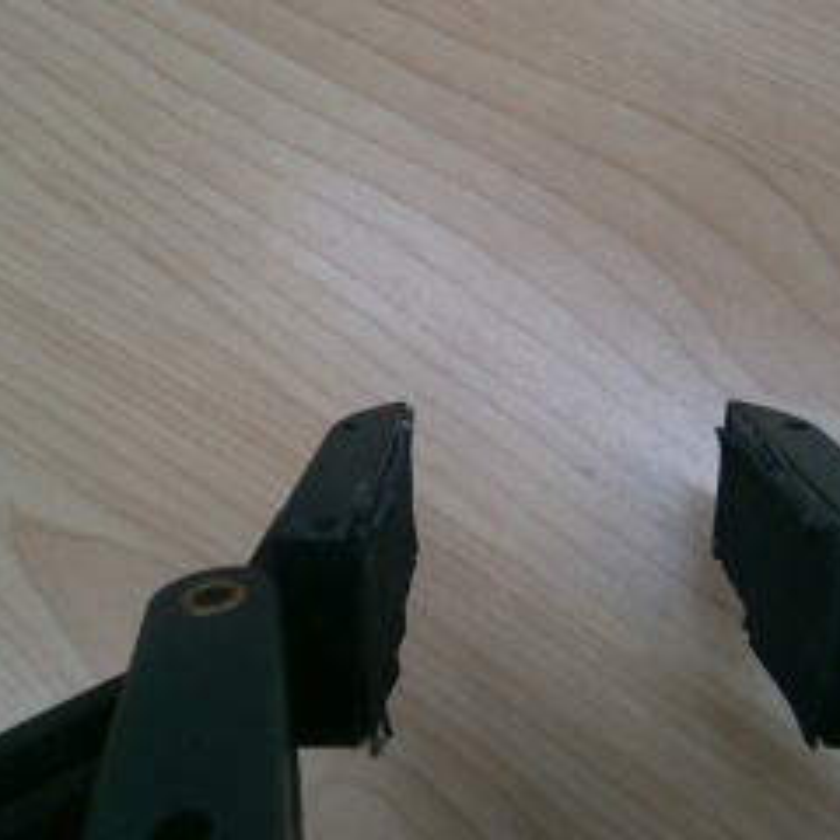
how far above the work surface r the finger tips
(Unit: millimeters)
18 millimeters
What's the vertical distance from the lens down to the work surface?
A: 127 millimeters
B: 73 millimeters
A
